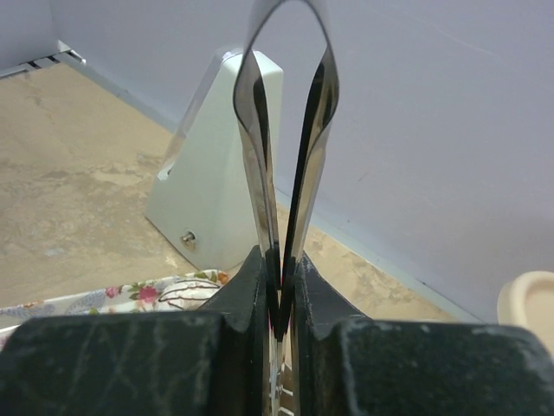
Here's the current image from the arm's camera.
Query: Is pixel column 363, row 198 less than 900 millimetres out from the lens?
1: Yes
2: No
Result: 1: Yes
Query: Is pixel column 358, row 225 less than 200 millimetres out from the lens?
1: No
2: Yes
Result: 1: No
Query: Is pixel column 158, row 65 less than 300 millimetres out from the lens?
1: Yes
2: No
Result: 2: No
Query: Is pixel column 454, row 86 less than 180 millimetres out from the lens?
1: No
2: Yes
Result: 1: No
